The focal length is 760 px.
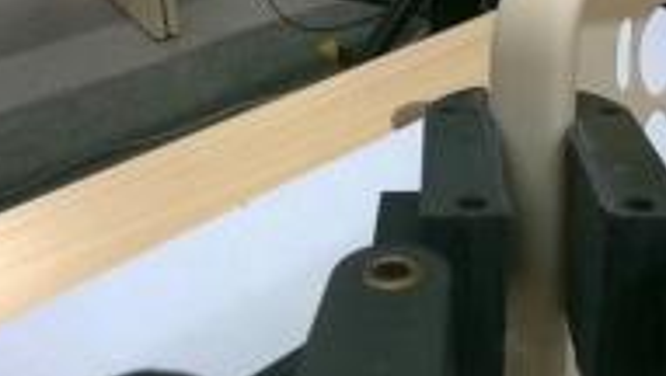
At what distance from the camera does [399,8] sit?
155.9cm

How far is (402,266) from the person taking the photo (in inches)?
2.85

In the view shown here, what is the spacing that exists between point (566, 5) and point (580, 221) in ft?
0.092

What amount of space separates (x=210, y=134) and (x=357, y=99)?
104 millimetres

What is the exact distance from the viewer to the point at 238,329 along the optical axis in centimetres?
37.7

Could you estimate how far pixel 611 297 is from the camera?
0.247ft

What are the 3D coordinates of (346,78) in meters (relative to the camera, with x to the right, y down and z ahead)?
(0.012, -0.082, 0.566)

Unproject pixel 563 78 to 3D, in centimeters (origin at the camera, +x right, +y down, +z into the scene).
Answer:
(2.9, -1.4, 9.3)

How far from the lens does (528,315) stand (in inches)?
3.89

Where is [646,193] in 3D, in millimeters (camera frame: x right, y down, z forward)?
(33, 1, 76)

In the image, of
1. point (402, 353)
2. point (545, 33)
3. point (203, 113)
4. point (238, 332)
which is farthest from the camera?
point (203, 113)

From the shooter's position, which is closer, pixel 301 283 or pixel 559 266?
pixel 559 266

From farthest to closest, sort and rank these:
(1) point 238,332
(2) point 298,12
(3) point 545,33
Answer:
1. (2) point 298,12
2. (1) point 238,332
3. (3) point 545,33

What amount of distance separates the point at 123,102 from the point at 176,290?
1337 millimetres

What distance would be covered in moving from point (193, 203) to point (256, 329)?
12.0 centimetres

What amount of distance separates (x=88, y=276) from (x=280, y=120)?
0.163m

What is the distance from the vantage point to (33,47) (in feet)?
6.009

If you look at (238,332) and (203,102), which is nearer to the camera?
(238,332)

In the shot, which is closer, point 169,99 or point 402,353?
point 402,353

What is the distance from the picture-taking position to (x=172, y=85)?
5.606 feet

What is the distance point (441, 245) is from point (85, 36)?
1912 millimetres

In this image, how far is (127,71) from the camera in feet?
5.744

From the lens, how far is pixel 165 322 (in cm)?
38.2
